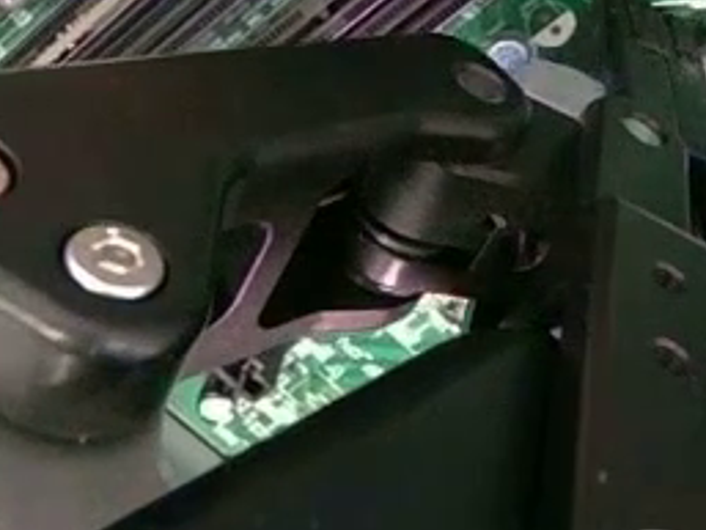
Point x=548, y=506 vs point x=512, y=248: is the first one nearer the camera? -> yes
Compute the depth of point x=116, y=149 in camera coordinates. Roughly is fine. -> roughly 8 cm
What depth would a depth sensor at the camera report for point x=248, y=133? Roughly is fine. -> roughly 9 cm
How far does point x=559, y=306 lie from the point of view of this shot? Roughly is fine. -> roughly 9 cm
How far is point x=56, y=457 from where the picture was taken? Roughly is fine. -> roughly 8 cm
Depth reading at point x=122, y=380? Roughly is fine. -> roughly 7 cm
Estimate, in the real 3D scene, the distance from point x=56, y=457 to point x=548, y=506. Roughly is fine. -> roughly 3 cm
From point x=559, y=306, how far is point x=122, y=380? Roughly is fine. -> roughly 4 cm
